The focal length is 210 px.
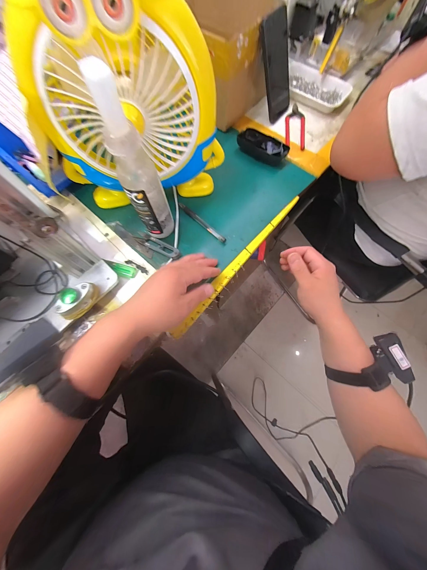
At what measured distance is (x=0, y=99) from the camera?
38.9cm

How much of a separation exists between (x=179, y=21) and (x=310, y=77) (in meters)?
0.490

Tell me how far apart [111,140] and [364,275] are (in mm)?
753

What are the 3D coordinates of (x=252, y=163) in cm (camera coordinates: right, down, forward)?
(8.4, -26.3, 45.5)

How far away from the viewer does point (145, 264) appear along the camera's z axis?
1.225 feet

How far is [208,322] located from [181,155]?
0.870 m

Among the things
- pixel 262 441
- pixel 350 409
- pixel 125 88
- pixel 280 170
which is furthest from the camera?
pixel 262 441

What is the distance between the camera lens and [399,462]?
0.278m

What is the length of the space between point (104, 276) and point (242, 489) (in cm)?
39.0

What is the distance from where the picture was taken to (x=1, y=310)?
1.092ft

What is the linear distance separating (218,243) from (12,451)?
35.3cm

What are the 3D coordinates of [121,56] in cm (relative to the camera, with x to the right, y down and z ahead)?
(-12.8, -31.7, 29.1)

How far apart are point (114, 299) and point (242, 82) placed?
1.663 feet

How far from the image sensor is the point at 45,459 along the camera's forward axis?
0.211 meters

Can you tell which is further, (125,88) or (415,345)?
(415,345)

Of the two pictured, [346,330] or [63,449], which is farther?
[346,330]

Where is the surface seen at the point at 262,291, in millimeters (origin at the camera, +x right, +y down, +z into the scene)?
(265, 33, 1135)

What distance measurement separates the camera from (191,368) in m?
1.034

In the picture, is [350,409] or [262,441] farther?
[262,441]

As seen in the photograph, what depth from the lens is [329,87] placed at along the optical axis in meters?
0.527

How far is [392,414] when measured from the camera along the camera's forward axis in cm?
29.0

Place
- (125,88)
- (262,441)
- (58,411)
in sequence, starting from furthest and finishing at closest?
(262,441) → (125,88) → (58,411)

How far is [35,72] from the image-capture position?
233 mm
